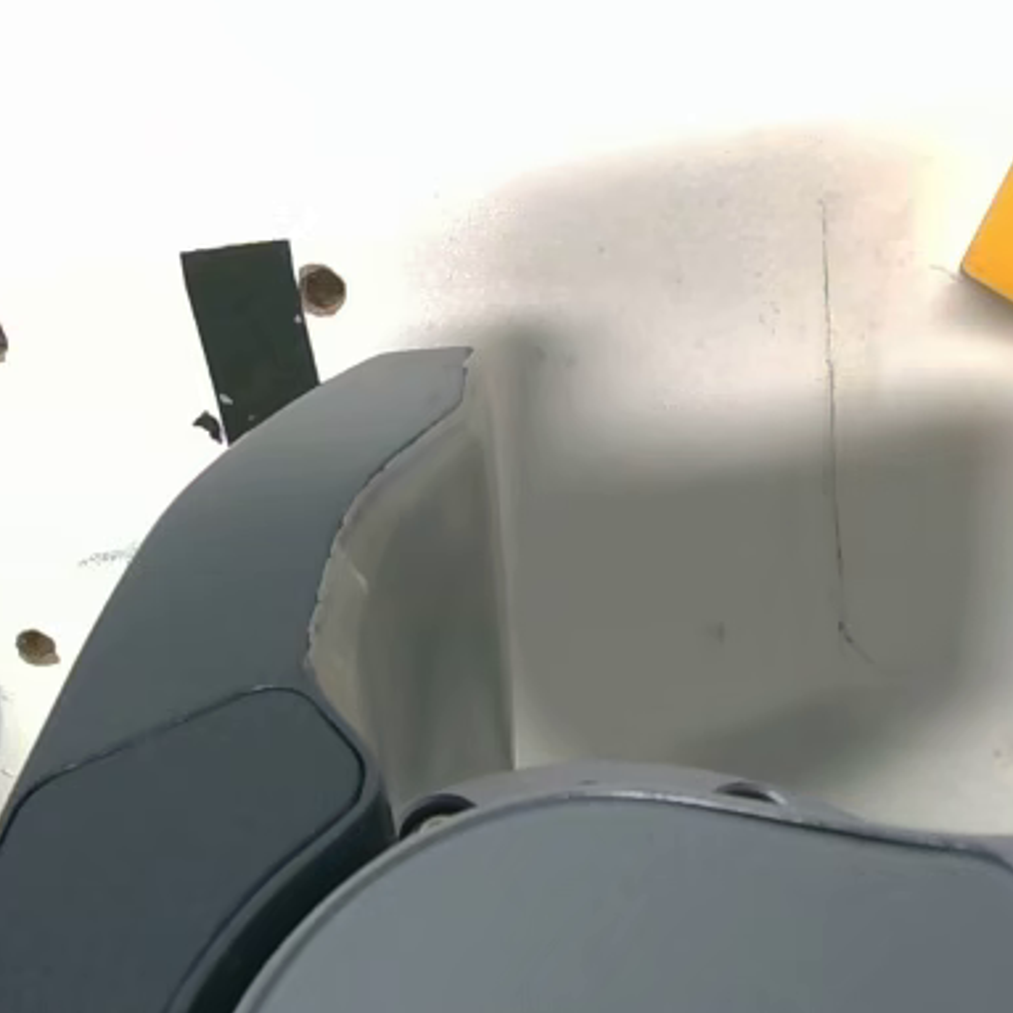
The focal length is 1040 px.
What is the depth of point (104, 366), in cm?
19.1
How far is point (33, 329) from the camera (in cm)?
18.9
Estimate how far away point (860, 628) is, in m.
0.203
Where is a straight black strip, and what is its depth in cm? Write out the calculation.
Position in the image: (247, 305)
Endpoints: (204, 348), (305, 326)
Span in the image = √((305 − 204)² + (348 − 326)²) = 103 px
Actual span ≈ 1.9 cm
Depth = focal length × actual span ÷ span in the image = 1040 × 1.9 ÷ 103 = 19.2 cm
